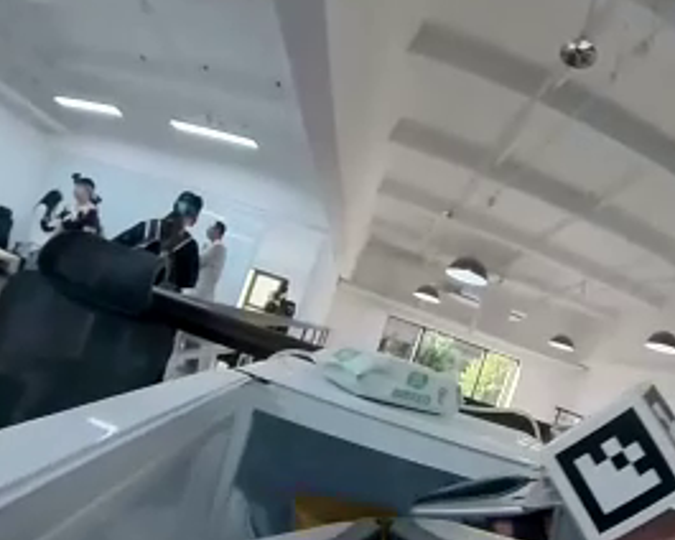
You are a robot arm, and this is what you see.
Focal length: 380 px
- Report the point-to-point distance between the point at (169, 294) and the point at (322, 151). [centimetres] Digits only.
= 196.5
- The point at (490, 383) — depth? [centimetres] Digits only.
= 566.9
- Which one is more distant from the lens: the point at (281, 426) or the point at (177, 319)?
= point at (177, 319)
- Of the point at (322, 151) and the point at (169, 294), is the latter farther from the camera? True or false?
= false
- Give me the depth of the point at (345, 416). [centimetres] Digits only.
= 36.0
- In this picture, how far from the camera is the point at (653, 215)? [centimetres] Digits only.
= 397.1
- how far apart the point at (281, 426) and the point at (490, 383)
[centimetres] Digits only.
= 603.4
